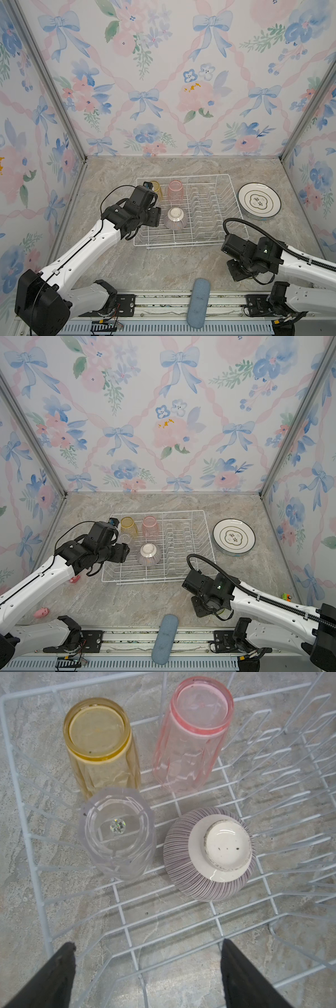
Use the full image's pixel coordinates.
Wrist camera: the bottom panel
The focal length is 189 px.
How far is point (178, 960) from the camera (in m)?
0.246
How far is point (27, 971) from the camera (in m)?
0.235
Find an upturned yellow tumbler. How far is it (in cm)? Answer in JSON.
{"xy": [100, 744], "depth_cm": 17.0}
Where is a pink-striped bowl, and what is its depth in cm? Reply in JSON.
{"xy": [210, 852], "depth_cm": 19.0}
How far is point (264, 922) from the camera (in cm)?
26.0
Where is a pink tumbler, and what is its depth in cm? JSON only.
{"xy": [193, 732], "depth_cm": 17.9}
